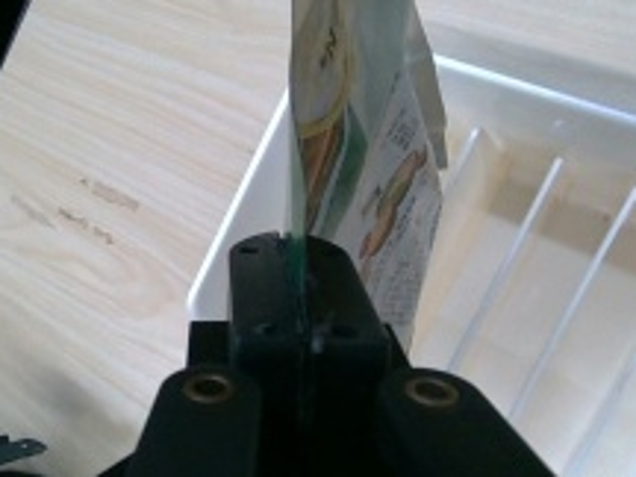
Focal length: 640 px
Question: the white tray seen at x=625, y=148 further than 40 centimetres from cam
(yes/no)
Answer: No.

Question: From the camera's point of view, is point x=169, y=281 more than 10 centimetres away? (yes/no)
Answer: Yes.

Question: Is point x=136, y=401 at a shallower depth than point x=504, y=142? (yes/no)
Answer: No.

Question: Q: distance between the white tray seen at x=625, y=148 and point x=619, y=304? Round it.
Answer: 8 centimetres

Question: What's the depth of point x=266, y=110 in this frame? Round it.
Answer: Roughly 35 centimetres.

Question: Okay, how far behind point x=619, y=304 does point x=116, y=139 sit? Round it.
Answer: 10 centimetres more distance.

